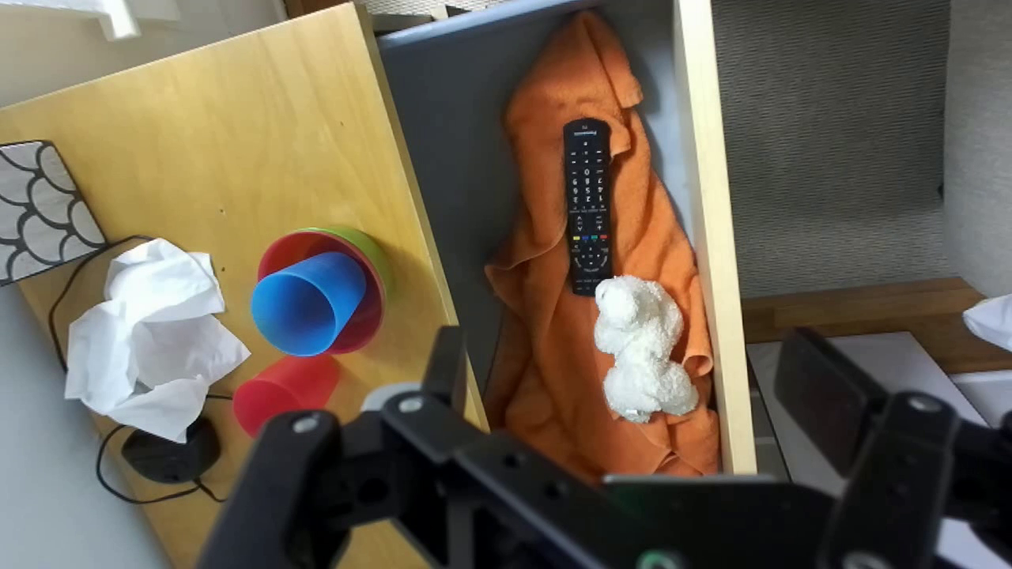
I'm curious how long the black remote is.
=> About 209 mm.
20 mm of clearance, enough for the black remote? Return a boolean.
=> False
